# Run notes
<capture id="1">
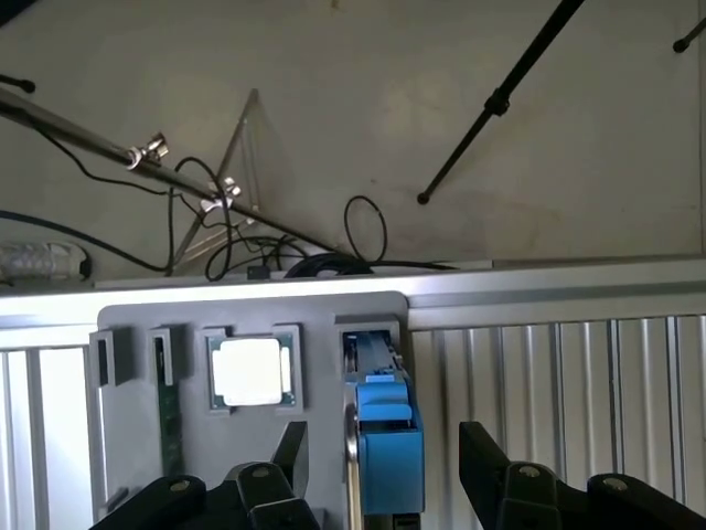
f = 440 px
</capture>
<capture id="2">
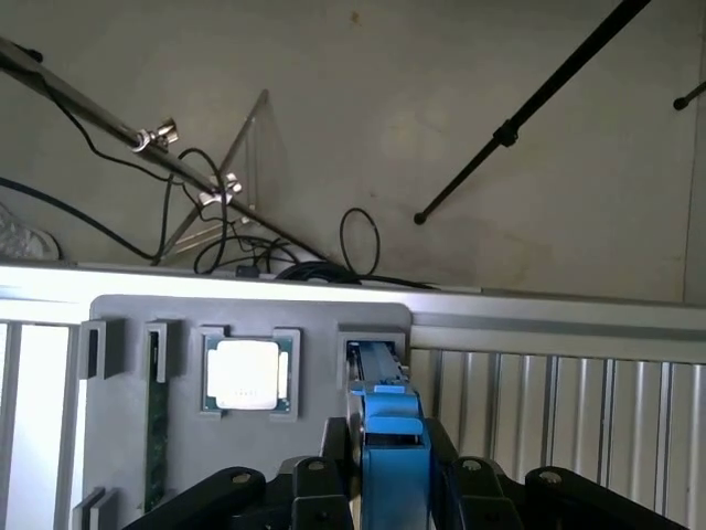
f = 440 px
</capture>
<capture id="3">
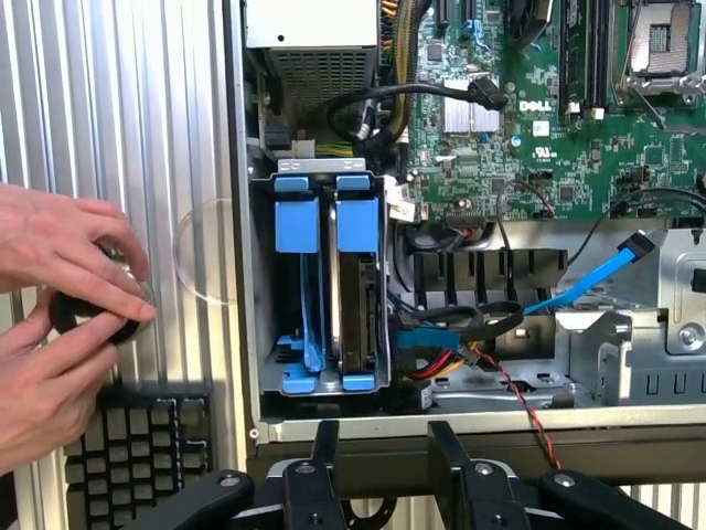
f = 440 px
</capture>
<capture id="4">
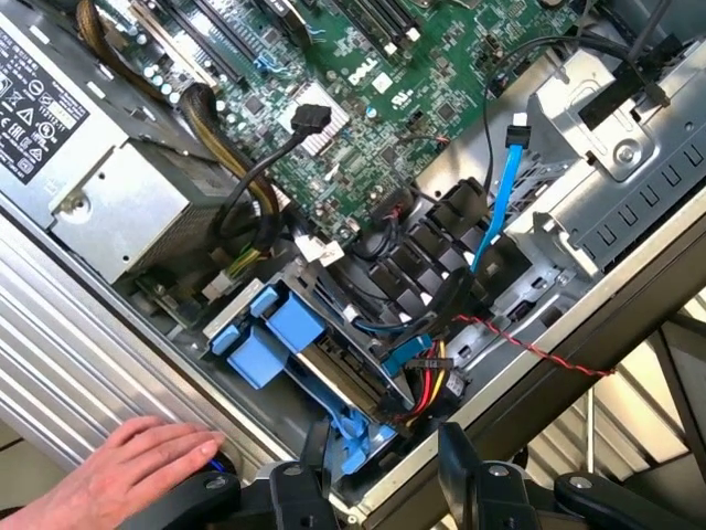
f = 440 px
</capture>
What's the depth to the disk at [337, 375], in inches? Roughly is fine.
10 inches.
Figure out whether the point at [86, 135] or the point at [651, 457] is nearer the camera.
The point at [86, 135].
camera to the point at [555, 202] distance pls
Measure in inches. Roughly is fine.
12 inches.
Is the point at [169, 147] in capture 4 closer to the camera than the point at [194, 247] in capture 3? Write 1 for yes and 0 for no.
1
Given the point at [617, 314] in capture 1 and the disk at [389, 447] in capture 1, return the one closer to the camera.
The disk at [389, 447] in capture 1.
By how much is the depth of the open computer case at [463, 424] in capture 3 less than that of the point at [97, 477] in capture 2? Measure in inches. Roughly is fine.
2 inches.
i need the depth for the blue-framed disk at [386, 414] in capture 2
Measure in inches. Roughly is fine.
5 inches.
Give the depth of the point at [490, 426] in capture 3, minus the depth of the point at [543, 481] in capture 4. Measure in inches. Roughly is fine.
-9 inches.
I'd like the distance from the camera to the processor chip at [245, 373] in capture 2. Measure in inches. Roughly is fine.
10 inches.
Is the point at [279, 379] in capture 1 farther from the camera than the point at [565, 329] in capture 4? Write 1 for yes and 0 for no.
1
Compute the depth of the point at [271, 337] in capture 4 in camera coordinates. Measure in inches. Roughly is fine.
10 inches.
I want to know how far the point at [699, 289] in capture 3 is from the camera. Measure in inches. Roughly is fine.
10 inches.
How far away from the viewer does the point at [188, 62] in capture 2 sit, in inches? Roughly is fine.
45 inches.
